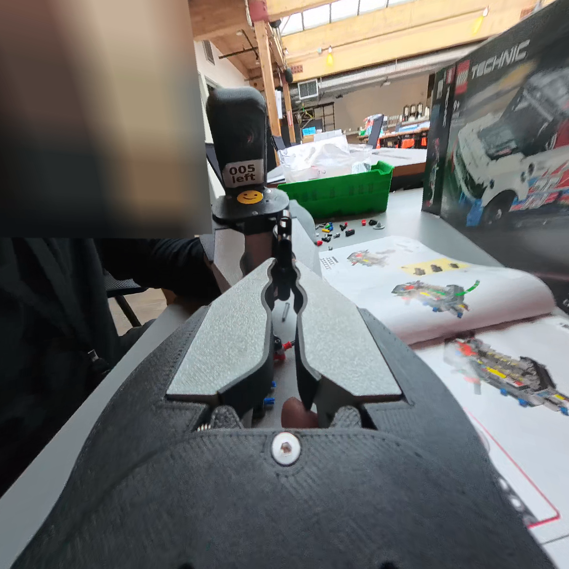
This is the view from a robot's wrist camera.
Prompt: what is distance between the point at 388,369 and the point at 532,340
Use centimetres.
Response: around 23.1 centimetres

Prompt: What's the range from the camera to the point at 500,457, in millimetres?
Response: around 142 millimetres

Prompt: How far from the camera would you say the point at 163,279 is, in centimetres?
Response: around 38.6 centimetres

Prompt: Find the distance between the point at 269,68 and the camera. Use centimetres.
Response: around 426.6 centimetres

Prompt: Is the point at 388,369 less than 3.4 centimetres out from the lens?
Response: nope

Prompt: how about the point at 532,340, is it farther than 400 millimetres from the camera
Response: nope

